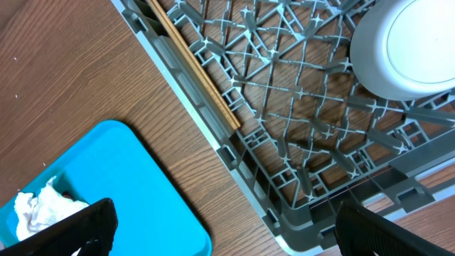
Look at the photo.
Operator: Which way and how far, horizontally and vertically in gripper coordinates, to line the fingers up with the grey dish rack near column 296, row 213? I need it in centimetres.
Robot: right 10.2 cm; down 18.3 cm
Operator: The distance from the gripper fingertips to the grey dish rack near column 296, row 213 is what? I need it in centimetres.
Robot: 27.6 cm
